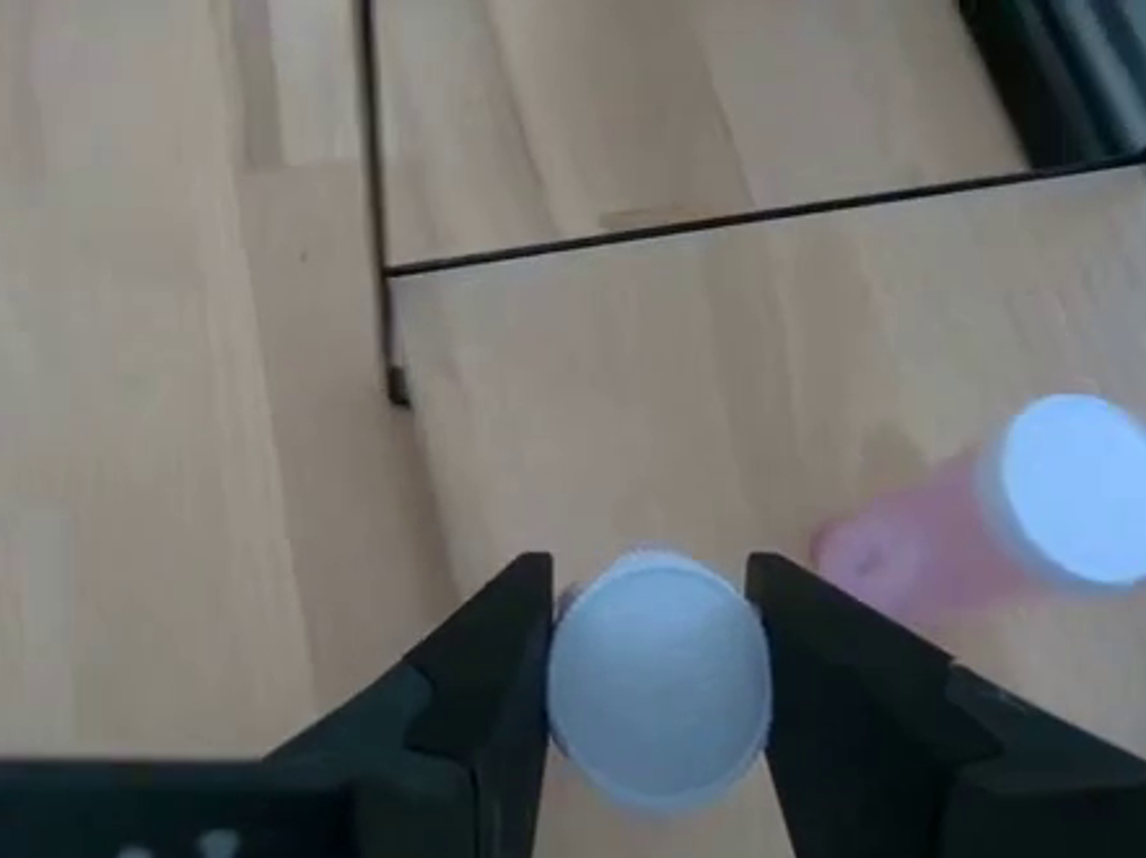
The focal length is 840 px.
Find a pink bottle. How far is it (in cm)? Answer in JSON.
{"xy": [1087, 504], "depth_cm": 11.0}
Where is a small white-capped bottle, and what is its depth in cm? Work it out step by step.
Pixel: (652, 680)
Edge pixels: (659, 553), (659, 810)
Apparent span = 810 - 553 = 257 px
Physical span: about 2.7 cm
Distance from the camera = focal length * physical span / apparent span = 840 * 2.7 / 257 = 8.8 cm
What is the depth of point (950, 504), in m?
0.13
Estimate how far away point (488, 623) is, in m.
0.09
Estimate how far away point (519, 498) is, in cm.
16.1
